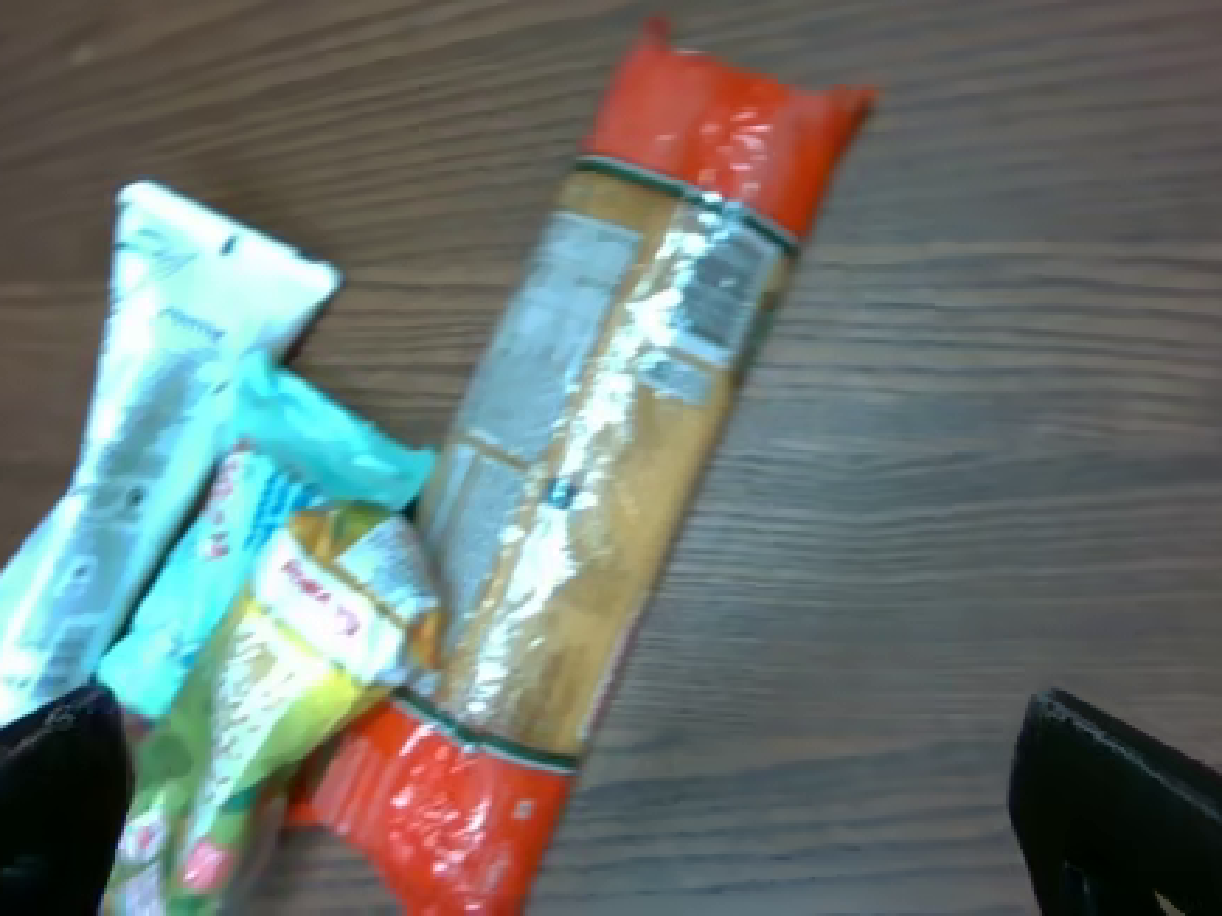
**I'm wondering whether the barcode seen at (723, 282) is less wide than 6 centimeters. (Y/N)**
Y

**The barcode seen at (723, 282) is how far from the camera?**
approximately 28.7 centimeters

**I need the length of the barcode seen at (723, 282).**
approximately 4.2 centimeters

